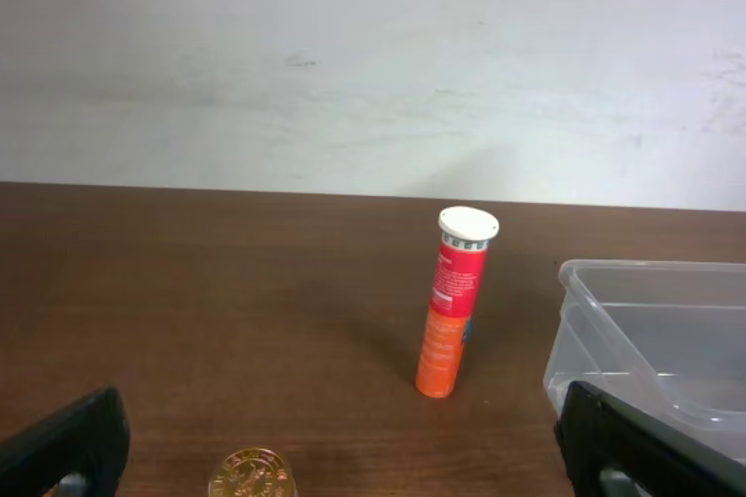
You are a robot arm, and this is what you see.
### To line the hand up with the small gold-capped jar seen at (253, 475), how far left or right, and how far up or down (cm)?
4.3 centimetres to the left; 11.3 centimetres down

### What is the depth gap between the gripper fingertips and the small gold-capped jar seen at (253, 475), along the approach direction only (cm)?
6.8 centimetres

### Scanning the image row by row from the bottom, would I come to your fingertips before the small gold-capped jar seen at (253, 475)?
no

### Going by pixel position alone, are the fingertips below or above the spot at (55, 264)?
below

